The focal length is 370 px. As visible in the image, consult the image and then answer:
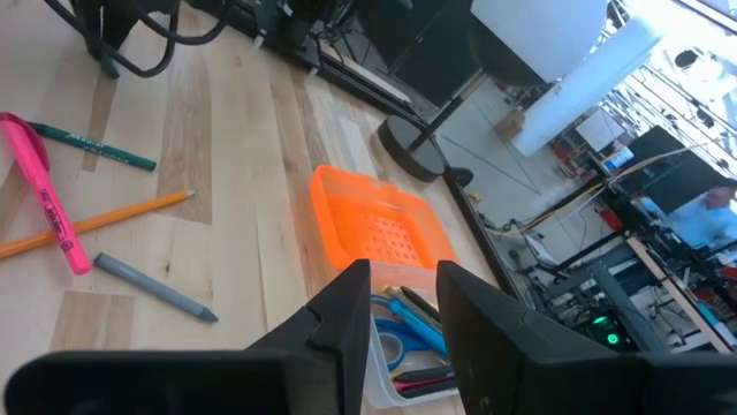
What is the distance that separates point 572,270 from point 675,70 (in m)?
2.586

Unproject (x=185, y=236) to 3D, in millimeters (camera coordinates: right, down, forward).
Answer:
(-149, 21, 302)

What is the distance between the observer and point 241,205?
36.3 cm

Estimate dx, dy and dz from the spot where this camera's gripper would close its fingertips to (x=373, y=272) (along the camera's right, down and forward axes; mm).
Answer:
(-7, 45, 275)

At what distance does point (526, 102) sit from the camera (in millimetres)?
5136

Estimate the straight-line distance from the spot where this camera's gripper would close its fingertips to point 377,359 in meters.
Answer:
0.224

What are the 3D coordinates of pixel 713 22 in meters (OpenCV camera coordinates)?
(3.459, -1.893, 3.749)

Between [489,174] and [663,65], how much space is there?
220.1cm

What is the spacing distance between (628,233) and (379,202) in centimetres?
311.9

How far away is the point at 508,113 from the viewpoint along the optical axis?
16.787 ft

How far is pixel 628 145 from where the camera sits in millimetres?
2971

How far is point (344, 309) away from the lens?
73mm

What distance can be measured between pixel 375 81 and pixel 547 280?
308.8cm

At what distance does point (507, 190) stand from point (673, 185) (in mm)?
1631

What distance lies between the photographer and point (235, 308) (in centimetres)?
29.1

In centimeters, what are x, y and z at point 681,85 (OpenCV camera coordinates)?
(330.4, -132.2, 393.3)

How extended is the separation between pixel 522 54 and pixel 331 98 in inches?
12.45

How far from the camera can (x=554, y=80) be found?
1.951 feet

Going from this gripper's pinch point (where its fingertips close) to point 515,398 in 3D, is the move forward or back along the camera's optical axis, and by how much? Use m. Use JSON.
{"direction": "back", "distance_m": 0.047}

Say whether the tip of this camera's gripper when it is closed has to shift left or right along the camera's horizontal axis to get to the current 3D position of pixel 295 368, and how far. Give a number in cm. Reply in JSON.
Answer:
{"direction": "left", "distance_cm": 1.8}

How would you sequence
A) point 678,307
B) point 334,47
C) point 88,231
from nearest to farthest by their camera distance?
point 88,231
point 334,47
point 678,307

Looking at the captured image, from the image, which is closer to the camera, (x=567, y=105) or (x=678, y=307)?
(x=678, y=307)

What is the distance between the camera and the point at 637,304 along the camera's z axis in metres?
2.913

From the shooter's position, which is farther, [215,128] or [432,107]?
[432,107]

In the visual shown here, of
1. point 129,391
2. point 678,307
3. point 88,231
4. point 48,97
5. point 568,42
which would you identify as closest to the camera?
point 129,391

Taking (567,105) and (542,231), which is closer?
(542,231)

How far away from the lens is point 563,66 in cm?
57.9
